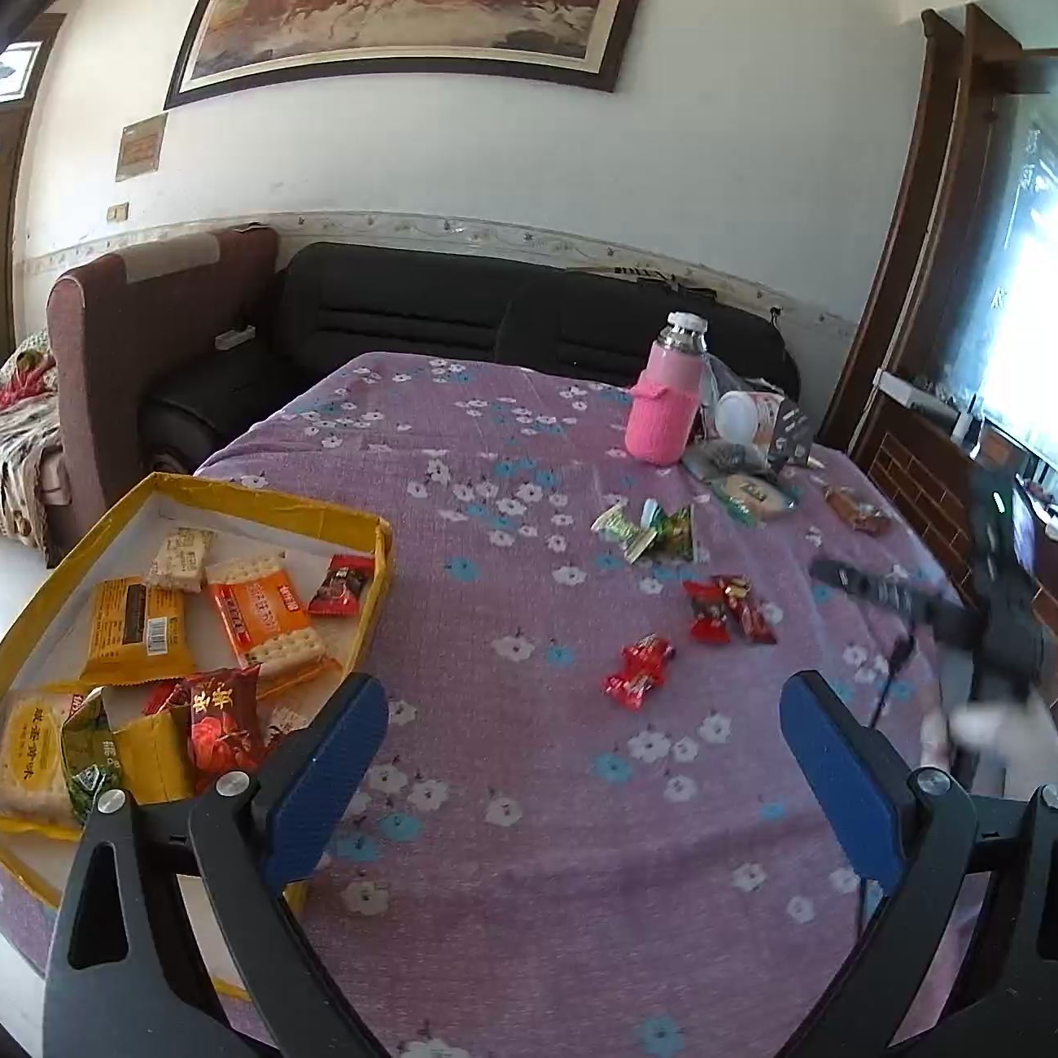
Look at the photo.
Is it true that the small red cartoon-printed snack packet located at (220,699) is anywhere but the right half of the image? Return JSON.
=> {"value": "yes"}
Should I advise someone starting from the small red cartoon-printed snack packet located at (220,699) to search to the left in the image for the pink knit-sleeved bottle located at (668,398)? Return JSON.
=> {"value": "no"}
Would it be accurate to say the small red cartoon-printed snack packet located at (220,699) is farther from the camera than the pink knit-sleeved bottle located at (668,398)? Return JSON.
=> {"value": "no"}
